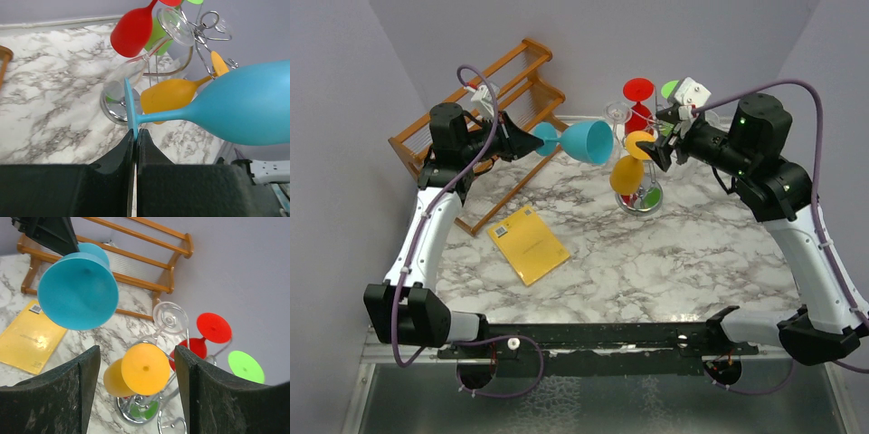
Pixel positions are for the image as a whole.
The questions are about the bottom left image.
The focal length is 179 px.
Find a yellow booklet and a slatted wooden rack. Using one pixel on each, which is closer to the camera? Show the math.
Yellow booklet: at (29, 336), depth ≈ 52.9 cm
Slatted wooden rack: at (136, 255), depth ≈ 67.0 cm
Comparison: 52.9 < 67.0
Closer to the camera: yellow booklet
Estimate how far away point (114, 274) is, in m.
0.58
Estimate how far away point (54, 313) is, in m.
0.20
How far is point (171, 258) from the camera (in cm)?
67.9
